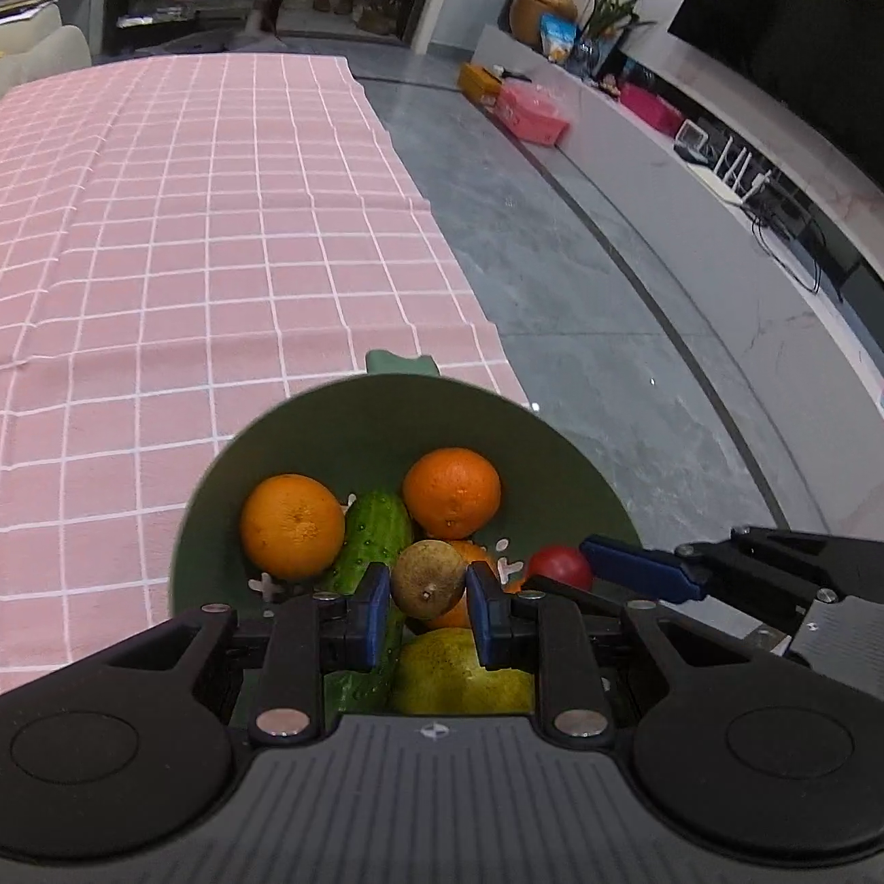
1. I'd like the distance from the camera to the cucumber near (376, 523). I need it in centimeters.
Depth: 22.4 centimeters.
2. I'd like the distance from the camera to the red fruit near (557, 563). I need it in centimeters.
Depth: 19.1 centimeters.
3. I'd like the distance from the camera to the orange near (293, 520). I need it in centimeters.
Depth: 19.2 centimeters.
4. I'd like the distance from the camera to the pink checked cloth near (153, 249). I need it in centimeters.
Depth: 32.3 centimeters.
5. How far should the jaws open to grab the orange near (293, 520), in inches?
Looks like 1.7 inches.
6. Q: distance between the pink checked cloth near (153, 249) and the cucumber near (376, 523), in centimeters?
About 28.6 centimeters apart.
